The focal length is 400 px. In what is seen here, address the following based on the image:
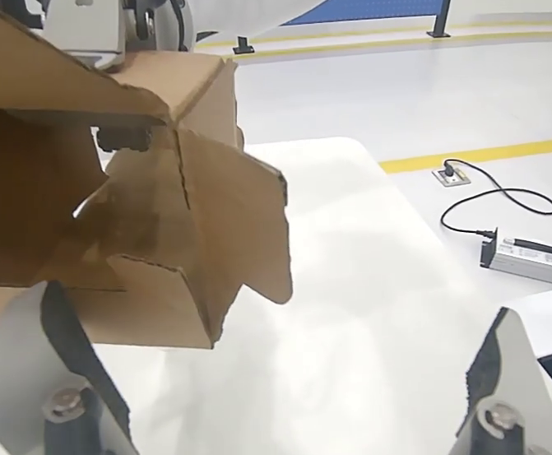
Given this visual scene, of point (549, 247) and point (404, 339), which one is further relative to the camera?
point (549, 247)

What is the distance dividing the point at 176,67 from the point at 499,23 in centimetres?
389.7

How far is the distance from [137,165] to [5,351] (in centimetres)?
14.0

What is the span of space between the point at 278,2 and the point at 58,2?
8.53 inches

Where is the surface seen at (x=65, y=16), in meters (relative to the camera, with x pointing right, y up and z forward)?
(-0.062, 0.062, 0.126)

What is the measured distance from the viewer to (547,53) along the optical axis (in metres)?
2.774

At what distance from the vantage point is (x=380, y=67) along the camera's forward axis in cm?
272.6

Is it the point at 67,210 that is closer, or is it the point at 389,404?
the point at 67,210

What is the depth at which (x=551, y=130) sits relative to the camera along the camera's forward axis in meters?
1.946

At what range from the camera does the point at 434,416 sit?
0.268 meters

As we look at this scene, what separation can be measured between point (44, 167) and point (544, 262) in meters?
1.338

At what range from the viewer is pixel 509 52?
9.229ft

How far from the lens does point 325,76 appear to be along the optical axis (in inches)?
103.60

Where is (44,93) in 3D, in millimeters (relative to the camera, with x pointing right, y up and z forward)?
(-44, 25, 79)

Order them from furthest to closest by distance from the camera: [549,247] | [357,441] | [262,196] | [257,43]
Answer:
[257,43] → [549,247] → [357,441] → [262,196]

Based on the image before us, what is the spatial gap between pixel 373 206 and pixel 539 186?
146.3 centimetres

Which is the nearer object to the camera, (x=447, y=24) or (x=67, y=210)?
(x=67, y=210)

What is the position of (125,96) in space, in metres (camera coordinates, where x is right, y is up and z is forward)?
(-0.030, 0.026, 0.085)

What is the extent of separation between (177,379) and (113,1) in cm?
24.9

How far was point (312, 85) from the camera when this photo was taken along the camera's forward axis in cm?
251.5

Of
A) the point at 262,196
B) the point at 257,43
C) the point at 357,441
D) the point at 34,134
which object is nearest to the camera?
the point at 262,196

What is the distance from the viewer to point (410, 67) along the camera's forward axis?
8.843 feet

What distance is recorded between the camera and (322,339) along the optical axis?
32.6 cm
